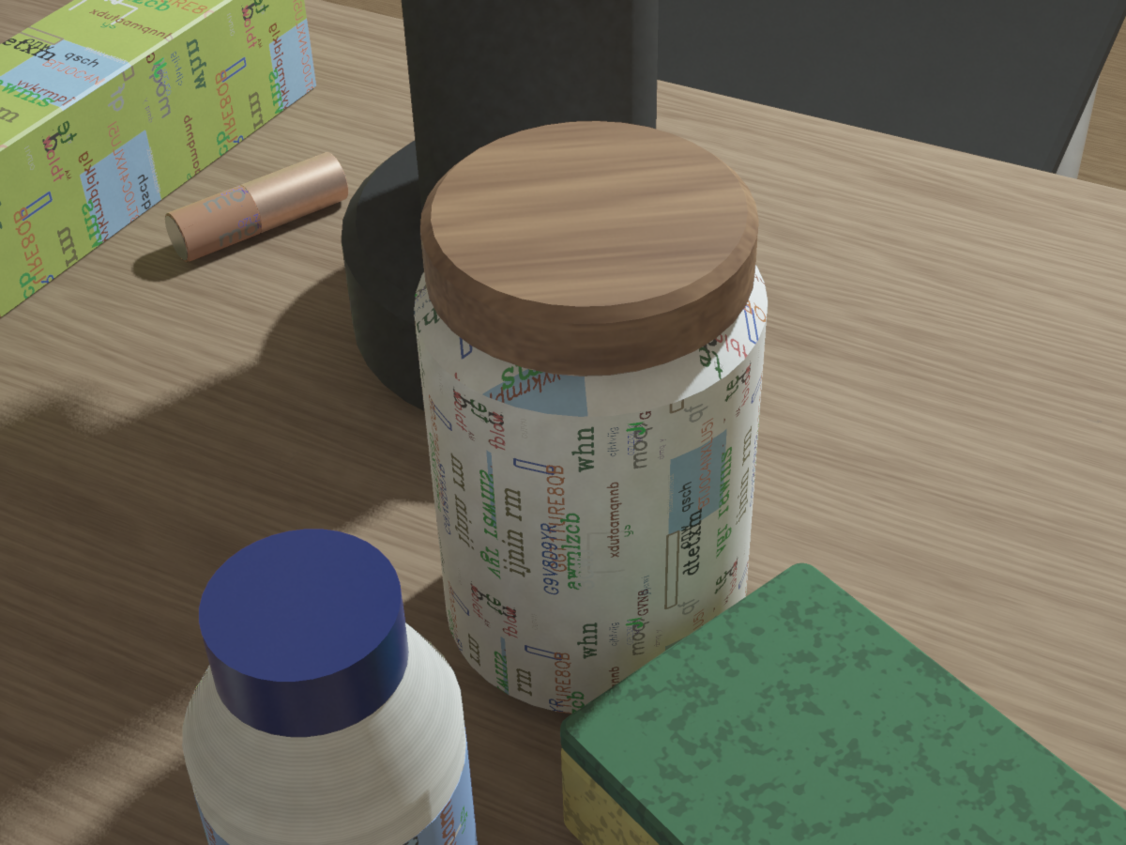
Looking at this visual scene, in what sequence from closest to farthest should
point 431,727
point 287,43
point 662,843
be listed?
point 431,727 → point 662,843 → point 287,43

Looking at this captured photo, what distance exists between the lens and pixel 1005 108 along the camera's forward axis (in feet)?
4.121

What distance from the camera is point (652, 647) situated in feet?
1.074

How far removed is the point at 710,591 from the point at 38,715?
14.2cm

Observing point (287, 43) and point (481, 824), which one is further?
point (287, 43)

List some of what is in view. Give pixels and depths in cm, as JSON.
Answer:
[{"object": "battery", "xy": [256, 207], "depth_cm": 46.2}]

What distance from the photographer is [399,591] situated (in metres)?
0.251

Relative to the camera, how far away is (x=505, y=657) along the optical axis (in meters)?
0.335

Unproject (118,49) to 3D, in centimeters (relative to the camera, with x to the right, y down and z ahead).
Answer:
(-12.1, -10.2, 46.0)

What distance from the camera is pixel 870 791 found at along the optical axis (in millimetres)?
293

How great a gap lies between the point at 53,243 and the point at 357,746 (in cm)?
24.8

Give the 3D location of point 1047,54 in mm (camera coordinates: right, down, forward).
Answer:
(377, -286, 1311)

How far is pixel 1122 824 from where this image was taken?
0.942ft

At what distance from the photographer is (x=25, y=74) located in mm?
451

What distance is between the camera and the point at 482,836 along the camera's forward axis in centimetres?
32.5

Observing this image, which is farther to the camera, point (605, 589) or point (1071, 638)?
point (1071, 638)

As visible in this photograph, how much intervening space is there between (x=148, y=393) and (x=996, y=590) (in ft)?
0.691

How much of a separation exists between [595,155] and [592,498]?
0.062 metres
